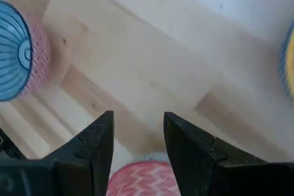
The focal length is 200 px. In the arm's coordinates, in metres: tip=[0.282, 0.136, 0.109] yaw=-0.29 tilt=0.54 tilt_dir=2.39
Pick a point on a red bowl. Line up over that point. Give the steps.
Red bowl: pixel (146, 177)
Spot straight below the gripper: (183, 90)
Gap right in the picture ≈ -0.015 m
Gap up in the picture ≈ -0.069 m
Picture right, in the arm's axes = (cos(yaw), sin(yaw)) = (cos(-0.29), sin(-0.29)) = (0.958, -0.286)
Picture up, in the arm's axes = (-sin(yaw), cos(yaw)) = (0.286, 0.958)
Move = gap right · picture right + gap up · picture up = -0.015 · (0.958, -0.286) + (-0.069) · (0.286, 0.958) = (-0.034, -0.062) m
Target = tip + move = (0.282, 0.136) + (-0.034, -0.062) = (0.248, 0.074) m
Length of the move = √((-0.034)² + (-0.062)²) = 0.071 m
Lined up before moving (within 0.02 m)? 0.071 ≥ 0.02, so no
